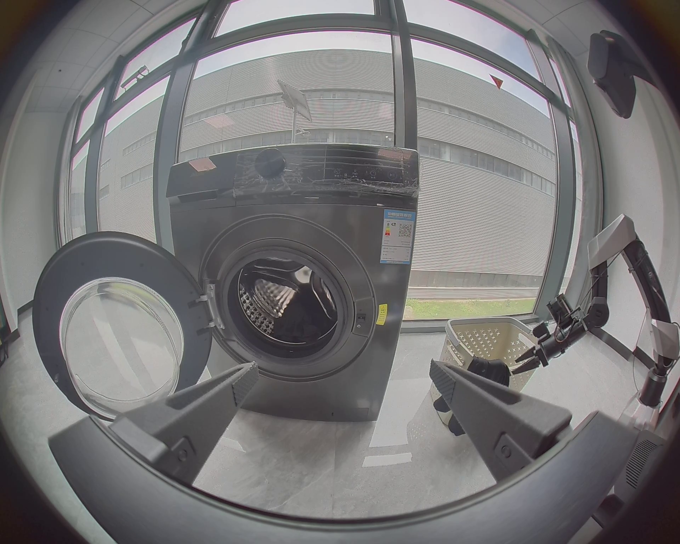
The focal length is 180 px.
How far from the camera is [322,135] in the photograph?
2.779ft

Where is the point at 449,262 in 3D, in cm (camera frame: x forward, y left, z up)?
(101.8, -67.1, 5.6)

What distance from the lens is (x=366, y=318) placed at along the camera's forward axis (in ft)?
1.398

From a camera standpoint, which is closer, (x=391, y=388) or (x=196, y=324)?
(x=196, y=324)

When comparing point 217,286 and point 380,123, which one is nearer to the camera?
point 217,286

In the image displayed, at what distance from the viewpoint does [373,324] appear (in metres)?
0.427

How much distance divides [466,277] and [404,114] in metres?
1.034

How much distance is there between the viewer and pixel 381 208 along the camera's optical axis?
347mm

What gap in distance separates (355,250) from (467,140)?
3.581 feet

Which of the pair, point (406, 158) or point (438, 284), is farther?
point (438, 284)

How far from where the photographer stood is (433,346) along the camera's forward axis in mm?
983

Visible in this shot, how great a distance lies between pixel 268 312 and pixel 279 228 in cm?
31.0

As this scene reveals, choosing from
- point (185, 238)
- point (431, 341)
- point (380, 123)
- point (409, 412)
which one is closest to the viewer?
point (185, 238)

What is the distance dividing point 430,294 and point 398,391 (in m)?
0.646

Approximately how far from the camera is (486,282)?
1079mm

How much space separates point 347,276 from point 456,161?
0.996 metres

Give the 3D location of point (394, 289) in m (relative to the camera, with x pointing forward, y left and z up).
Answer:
(0.398, -0.120, -0.041)

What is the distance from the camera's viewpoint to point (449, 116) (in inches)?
29.78

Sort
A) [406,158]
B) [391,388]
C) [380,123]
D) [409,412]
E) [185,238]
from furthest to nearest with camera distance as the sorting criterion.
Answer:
[380,123], [391,388], [409,412], [185,238], [406,158]

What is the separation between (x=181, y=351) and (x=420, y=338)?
1187 mm

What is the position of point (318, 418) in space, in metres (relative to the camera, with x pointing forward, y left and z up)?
(0.546, 0.074, -0.525)

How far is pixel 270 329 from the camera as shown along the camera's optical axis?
0.558 meters

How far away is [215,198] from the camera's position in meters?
0.341
